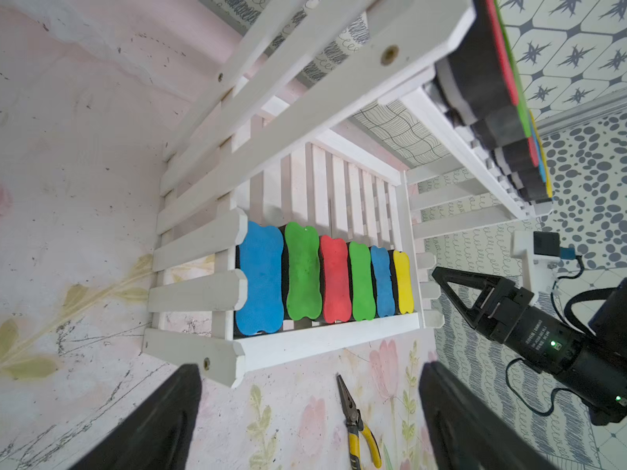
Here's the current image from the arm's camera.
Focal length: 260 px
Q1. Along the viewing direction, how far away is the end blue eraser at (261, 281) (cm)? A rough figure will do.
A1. 18

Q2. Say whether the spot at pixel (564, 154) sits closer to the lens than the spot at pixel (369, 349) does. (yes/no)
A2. no

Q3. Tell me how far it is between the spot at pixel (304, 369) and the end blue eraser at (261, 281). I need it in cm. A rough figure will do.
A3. 25

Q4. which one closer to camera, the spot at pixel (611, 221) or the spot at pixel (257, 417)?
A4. spot at pixel (257, 417)

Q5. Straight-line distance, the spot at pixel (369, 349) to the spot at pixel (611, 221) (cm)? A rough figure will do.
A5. 58

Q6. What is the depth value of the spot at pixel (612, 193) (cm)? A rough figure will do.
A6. 58

